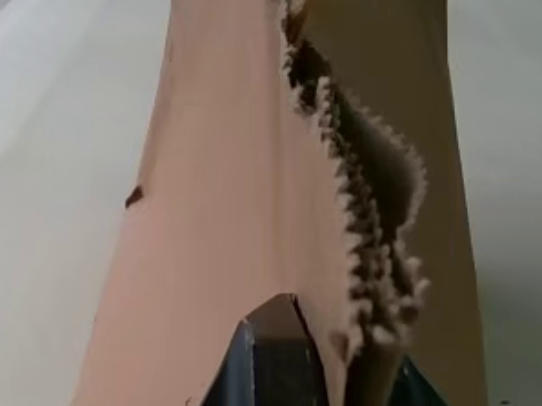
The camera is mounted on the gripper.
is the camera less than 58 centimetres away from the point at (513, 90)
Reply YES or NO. YES
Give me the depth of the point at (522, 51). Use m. 0.452 metres
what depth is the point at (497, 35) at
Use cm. 47.1 centimetres
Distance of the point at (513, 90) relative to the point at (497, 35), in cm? 8.5 centimetres
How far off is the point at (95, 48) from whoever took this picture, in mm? 405 millimetres
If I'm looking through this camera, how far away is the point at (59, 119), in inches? 13.0 inches
